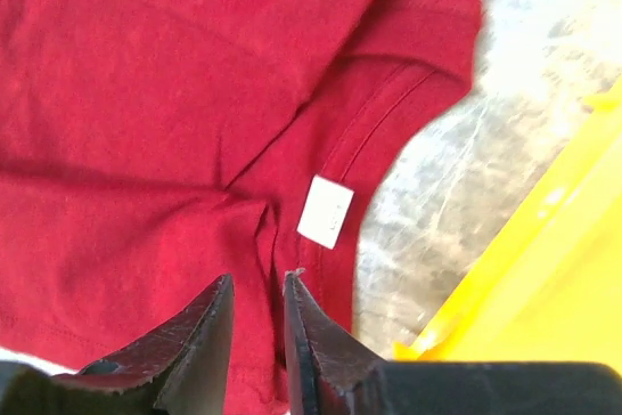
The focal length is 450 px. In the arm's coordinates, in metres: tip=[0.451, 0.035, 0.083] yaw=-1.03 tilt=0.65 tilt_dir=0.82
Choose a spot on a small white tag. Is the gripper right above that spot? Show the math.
Small white tag: pixel (328, 198)
Spot straight below the gripper: (289, 238)
Error right in the image ≈ 0.018 m
Error up in the image ≈ 0.020 m
Image right, in the arm's axes = (cos(yaw), sin(yaw)) = (cos(-1.03), sin(-1.03)) = (0.515, -0.857)
Image up, in the arm's axes = (-sin(yaw), cos(yaw)) = (0.857, 0.515)
Move = error right · image right + error up · image up = 0.018 · (0.515, -0.857) + 0.020 · (0.857, 0.515) = (0.026, -0.005) m
Goal = tip + move = (0.451, 0.035) + (0.026, -0.005) = (0.477, 0.030) m
Length of the move = √(0.026² + (-0.005)²) = 0.026 m
Lined up (within 0.02 m)? 0.026 ≥ 0.02, so no
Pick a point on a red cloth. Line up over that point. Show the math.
Red cloth: pixel (121, 124)
Spot straight below the gripper: (289, 238)
Error right in the image ≈ -0.080 m
Error up in the image ≈ 0.051 m
Image right, in the arm's axes = (cos(yaw), sin(yaw)) = (cos(-1.03), sin(-1.03)) = (0.515, -0.857)
Image up, in the arm's axes = (-sin(yaw), cos(yaw)) = (0.857, 0.515)
Move = error right · image right + error up · image up = -0.080 · (0.515, -0.857) + 0.051 · (0.857, 0.515) = (0.003, 0.095) m
Goal = tip + move = (0.451, 0.035) + (0.003, 0.095) = (0.454, 0.130) m
Length of the move = √(0.003² + 0.095²) = 0.095 m
Lined up before the move (within 0.02 m)? 0.095 ≥ 0.02, so no
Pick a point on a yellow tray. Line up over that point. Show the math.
Yellow tray: pixel (569, 273)
Spot straight below the gripper: (289, 238)
Error right in the image ≈ 0.121 m
Error up in the image ≈ -0.011 m
Image right, in the arm's axes = (cos(yaw), sin(yaw)) = (cos(-1.03), sin(-1.03)) = (0.515, -0.857)
Image up, in the arm's axes = (-sin(yaw), cos(yaw)) = (0.857, 0.515)
Move = error right · image right + error up · image up = 0.121 · (0.515, -0.857) + (-0.011) · (0.857, 0.515) = (0.053, -0.109) m
Goal = tip + move = (0.451, 0.035) + (0.053, -0.109) = (0.504, -0.074) m
Length of the move = √(0.053² + (-0.109)²) = 0.121 m
Lined up before the move (within 0.02 m)? 0.121 ≥ 0.02, so no
